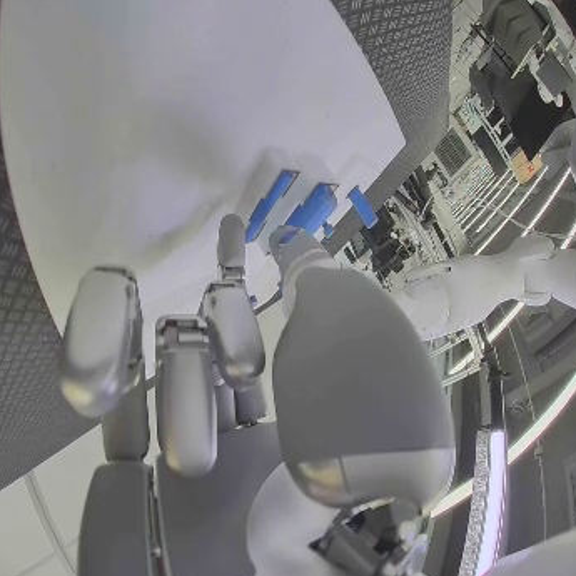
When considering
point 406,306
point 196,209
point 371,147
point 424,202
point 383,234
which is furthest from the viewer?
point 383,234

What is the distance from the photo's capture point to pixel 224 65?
6.5cm

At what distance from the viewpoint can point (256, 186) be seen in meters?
0.135

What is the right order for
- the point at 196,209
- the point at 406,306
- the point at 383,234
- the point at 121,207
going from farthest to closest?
the point at 383,234
the point at 406,306
the point at 196,209
the point at 121,207

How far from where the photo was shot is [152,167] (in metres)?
0.078

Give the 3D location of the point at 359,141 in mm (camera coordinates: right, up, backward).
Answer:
(64, 103, -177)

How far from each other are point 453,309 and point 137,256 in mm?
436

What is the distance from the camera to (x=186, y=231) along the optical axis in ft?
0.398

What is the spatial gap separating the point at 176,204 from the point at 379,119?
0.180 metres

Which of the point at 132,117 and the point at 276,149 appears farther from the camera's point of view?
the point at 276,149

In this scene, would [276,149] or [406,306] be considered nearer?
[276,149]

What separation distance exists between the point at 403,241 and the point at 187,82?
166.2 cm

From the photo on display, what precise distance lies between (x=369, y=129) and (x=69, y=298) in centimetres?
24.0

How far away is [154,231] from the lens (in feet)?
0.339

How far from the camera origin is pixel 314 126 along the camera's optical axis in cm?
12.5

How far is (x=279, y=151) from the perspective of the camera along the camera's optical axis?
12.3cm

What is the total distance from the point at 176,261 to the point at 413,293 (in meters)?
0.358

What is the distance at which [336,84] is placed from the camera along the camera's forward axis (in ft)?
0.353

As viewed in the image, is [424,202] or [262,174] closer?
[262,174]

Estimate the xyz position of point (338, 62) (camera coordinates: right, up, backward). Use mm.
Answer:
(28, 95, -95)

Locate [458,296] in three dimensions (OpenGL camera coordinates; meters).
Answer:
(0.299, -0.011, -0.333)

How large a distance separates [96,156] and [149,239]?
0.053m

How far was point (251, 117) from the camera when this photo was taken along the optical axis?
0.092m
